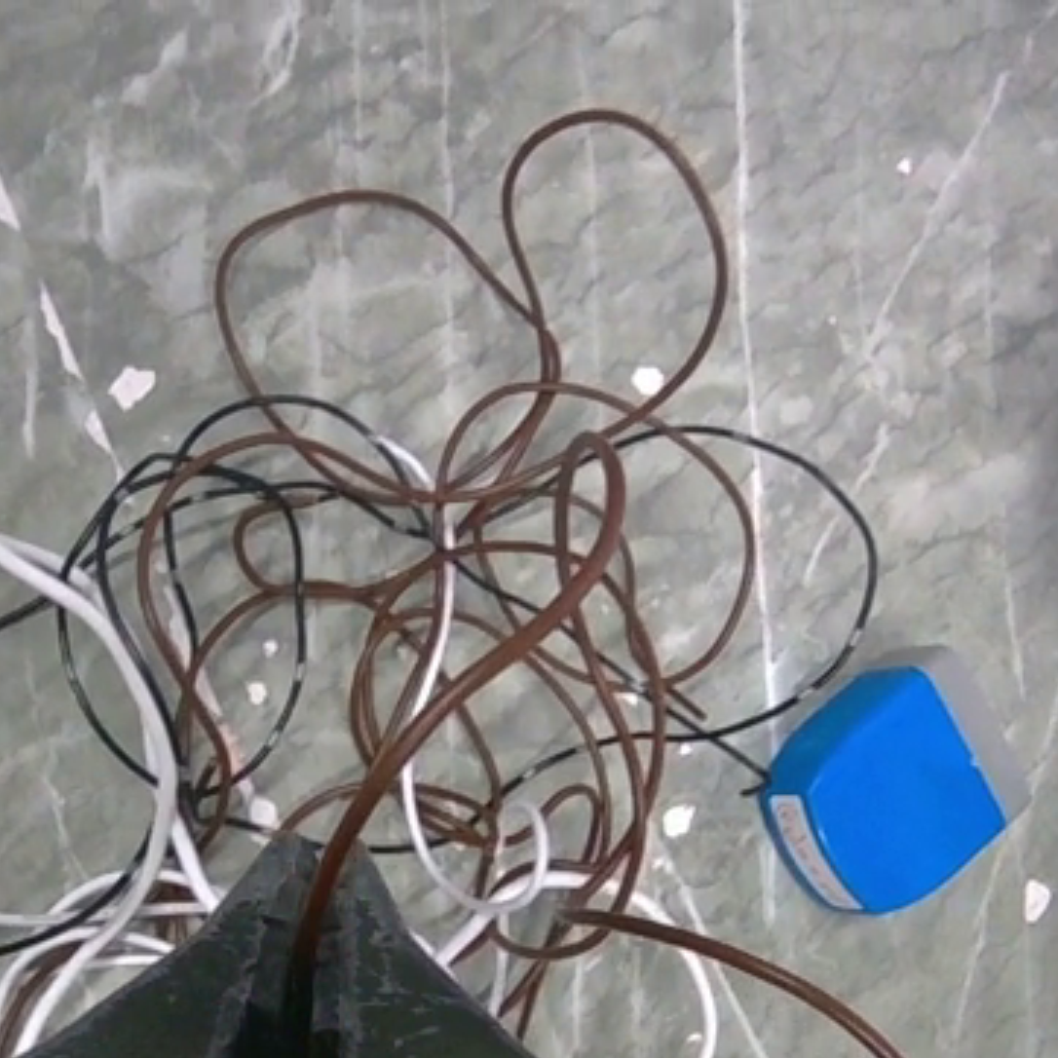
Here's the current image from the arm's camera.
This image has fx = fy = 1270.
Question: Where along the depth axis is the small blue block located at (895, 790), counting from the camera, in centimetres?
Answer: Around 26.5 cm.

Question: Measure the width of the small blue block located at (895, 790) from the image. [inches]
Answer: 2.2 in wide.

